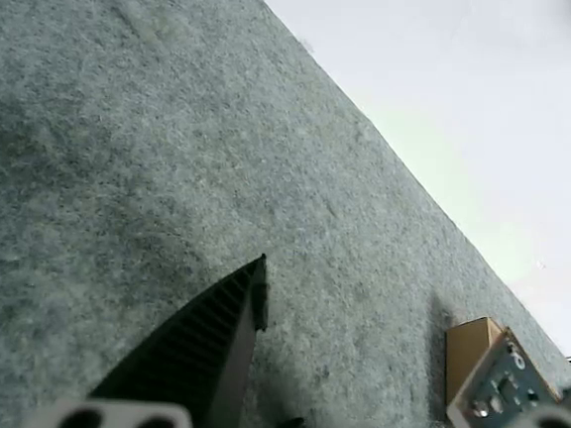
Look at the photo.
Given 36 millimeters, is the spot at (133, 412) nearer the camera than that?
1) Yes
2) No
2
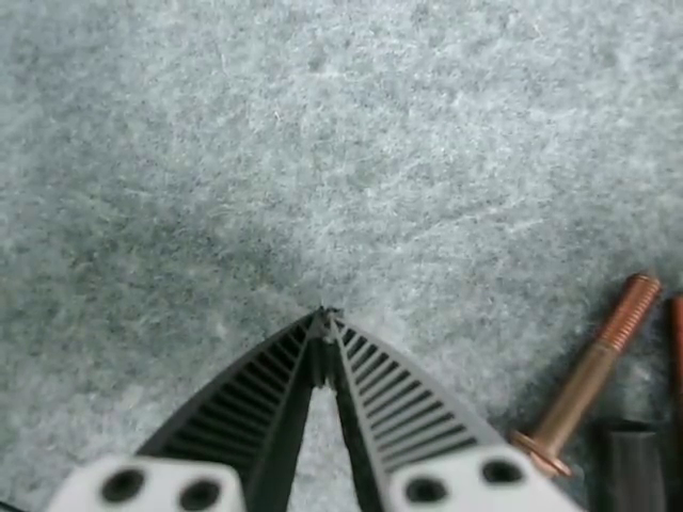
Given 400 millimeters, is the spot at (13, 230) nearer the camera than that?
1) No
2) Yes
2
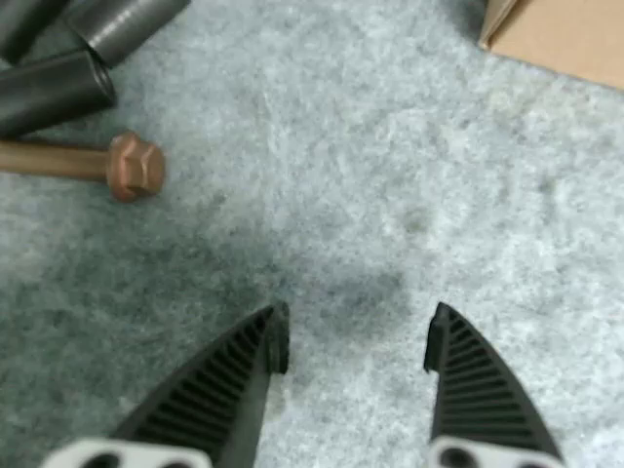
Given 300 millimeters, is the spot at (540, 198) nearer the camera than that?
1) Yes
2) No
1
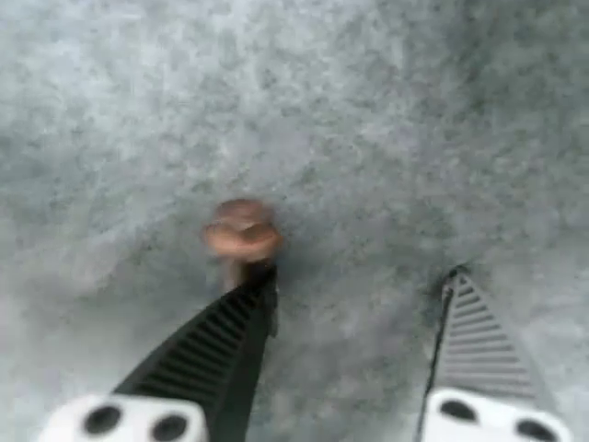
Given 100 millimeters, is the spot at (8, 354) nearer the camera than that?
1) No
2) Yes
1
